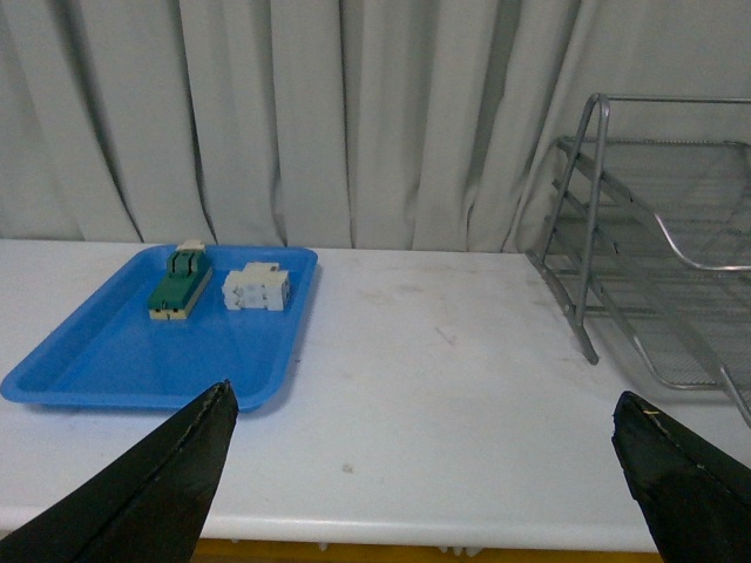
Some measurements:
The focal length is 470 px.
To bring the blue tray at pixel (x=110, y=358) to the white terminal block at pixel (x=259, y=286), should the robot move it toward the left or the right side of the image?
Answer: right
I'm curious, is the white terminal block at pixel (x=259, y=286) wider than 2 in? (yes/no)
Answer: yes
